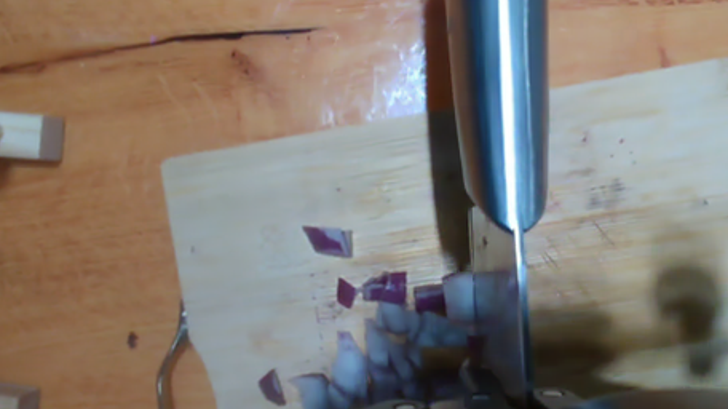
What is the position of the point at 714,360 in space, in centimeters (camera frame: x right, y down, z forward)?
(14.2, 6.3, 29.3)

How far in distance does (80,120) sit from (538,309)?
21.9 cm

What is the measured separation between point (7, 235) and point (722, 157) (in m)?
0.312

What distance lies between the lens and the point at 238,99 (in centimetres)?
32.4

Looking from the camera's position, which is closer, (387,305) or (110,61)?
(387,305)

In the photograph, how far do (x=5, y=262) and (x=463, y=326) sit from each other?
0.209 m

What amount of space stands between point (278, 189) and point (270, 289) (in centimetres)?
4.3

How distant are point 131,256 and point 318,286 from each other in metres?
0.090

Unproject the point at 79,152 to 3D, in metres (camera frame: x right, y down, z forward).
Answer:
(-0.129, -0.023, 0.329)

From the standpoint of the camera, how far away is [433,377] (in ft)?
0.968

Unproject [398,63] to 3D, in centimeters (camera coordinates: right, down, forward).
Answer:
(1.5, -6.2, 31.9)

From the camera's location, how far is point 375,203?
30.2 cm

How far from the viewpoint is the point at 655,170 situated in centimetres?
29.4

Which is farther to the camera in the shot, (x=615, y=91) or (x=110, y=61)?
(x=110, y=61)

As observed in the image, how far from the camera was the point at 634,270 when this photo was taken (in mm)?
295

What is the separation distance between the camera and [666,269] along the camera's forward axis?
294 mm

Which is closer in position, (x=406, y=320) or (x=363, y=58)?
(x=406, y=320)

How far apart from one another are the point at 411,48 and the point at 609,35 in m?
0.085

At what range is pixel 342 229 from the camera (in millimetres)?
303

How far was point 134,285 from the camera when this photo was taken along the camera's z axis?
12.90 inches

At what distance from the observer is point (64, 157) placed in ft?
1.081
